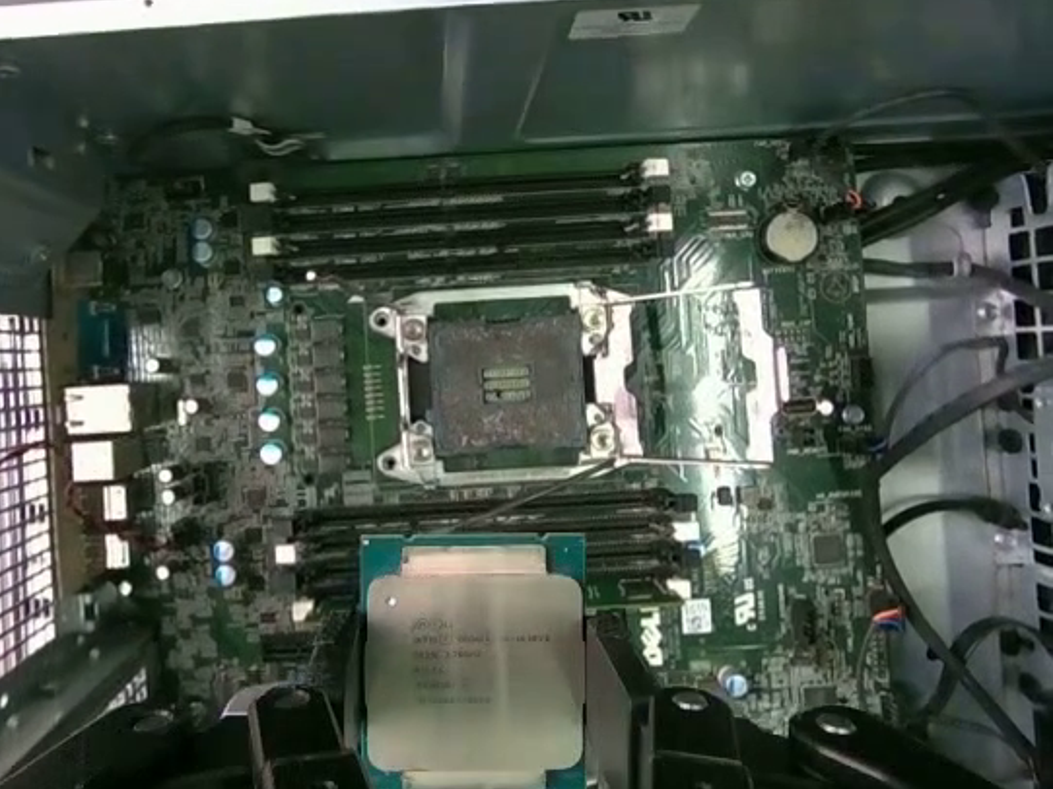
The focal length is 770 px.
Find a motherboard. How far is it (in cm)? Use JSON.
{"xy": [601, 344], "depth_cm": 29.6}
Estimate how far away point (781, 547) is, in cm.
29.8
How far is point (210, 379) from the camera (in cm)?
30.2
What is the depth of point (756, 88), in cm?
24.9
